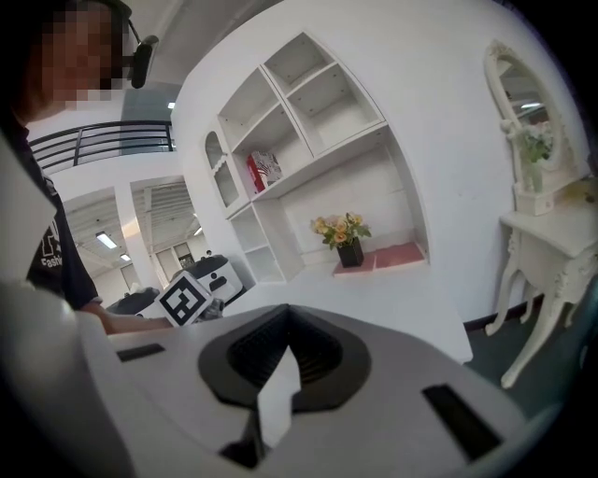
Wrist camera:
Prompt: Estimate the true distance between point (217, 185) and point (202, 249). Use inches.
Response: 234.0 inches

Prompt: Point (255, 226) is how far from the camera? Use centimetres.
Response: 106.5 centimetres

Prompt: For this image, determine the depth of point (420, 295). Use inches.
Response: 12.2 inches

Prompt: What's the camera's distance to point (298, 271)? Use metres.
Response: 0.896 metres

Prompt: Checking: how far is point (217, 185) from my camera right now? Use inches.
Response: 33.4 inches

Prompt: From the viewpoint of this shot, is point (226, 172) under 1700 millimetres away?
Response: yes

